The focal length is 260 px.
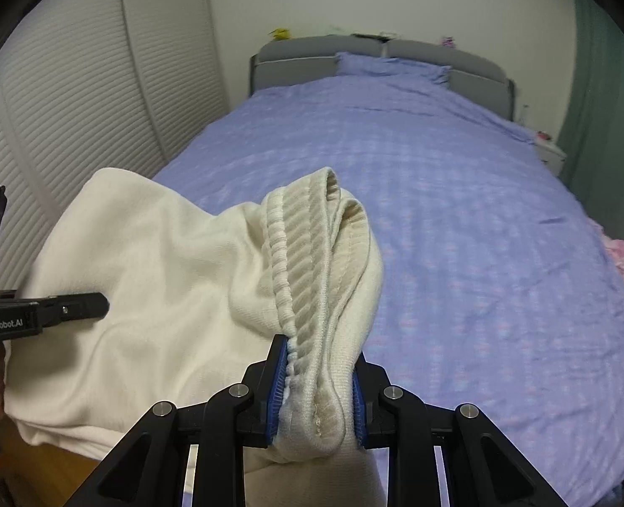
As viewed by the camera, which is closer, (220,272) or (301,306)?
(301,306)

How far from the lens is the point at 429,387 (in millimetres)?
279

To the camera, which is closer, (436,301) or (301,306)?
(301,306)

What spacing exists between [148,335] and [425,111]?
1.327 meters

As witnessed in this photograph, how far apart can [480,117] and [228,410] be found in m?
1.554

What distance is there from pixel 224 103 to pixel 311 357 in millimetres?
2454

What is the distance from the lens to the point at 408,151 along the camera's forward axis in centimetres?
71.5

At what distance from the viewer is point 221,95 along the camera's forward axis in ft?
6.211

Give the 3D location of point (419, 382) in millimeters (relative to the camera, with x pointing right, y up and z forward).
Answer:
(139, -165, 284)

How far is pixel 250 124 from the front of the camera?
3.237ft

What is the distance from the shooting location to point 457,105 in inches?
41.57

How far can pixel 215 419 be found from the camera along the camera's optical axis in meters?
0.058

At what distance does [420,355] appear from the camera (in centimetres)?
31.3

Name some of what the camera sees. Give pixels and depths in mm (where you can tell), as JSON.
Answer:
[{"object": "purple bedspread", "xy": [460, 201], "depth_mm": 540}, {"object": "ribbed closet door", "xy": [82, 122]}, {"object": "ribbed waistband", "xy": [313, 277], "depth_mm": 121}]

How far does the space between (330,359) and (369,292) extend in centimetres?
4.0

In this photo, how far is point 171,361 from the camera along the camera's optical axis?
147 mm

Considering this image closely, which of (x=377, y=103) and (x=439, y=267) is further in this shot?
(x=377, y=103)

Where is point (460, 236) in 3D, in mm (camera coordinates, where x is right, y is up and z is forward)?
(297, 38, 462)
